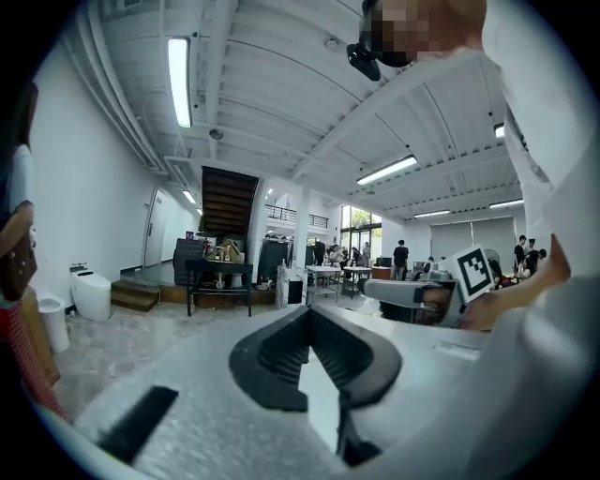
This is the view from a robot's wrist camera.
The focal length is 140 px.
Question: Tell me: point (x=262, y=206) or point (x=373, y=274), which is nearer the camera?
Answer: Point (x=262, y=206) is closer.

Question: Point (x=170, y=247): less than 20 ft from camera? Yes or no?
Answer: Yes

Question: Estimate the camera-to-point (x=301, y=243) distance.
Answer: It's roughly 10.1 ft from the lens.

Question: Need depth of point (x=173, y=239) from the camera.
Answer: 13.0 ft from the camera.

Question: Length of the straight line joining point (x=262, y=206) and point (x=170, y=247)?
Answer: Around 12.3 ft, point to point.

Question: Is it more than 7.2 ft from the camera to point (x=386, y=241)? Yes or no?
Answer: Yes

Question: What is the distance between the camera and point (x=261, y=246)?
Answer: It's about 10.1 ft away.

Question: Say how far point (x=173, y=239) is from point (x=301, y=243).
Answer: ~15.0 ft

